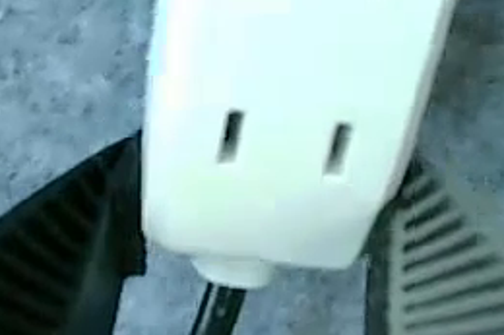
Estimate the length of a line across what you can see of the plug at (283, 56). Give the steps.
True size ≈ 3.2 cm
Edge pixels: (152, 39), (431, 77)
Apparent size = √((431 - 152)² + (77 - 39)²) = 282 px
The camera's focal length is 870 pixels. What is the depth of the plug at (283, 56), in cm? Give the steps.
Distance from the camera = focal length × true size / apparent size = 870 × 3.2 / 282 = 9.9 cm
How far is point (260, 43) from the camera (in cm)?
9.8
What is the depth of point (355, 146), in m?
0.104
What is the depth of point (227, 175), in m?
0.107
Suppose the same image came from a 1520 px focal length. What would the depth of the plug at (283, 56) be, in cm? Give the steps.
Distance from the camera = focal length × true size / apparent size = 1520 × 3.2 / 282 = 17.2 cm
